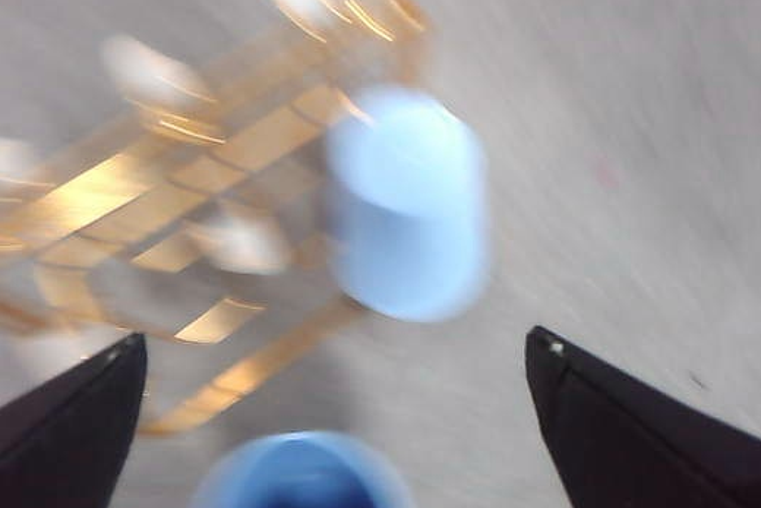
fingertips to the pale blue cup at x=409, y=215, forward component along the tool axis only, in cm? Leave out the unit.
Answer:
14.9
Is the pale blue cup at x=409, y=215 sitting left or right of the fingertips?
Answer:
right
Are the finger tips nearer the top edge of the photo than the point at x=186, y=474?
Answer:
yes
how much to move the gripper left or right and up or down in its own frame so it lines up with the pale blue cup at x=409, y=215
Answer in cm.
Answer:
right: 3.0, then down: 2.6
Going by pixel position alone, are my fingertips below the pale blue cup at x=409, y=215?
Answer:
yes
